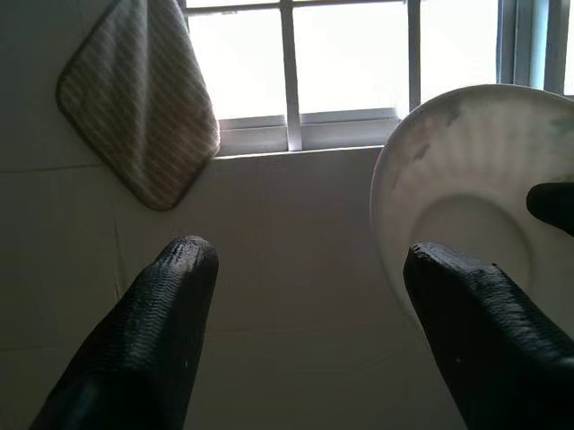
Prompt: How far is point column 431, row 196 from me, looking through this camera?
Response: About 198 mm.

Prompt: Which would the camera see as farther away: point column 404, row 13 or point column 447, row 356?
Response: Point column 404, row 13.

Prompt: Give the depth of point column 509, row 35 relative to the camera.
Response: About 529 mm.

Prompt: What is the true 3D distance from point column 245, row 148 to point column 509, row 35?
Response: About 419 mm.

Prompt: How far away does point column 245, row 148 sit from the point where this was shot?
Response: About 533 mm.

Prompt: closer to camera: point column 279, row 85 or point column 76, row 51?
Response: Point column 76, row 51.

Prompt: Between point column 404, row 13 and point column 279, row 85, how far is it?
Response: About 196 mm.

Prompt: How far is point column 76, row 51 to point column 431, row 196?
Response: About 429 mm.

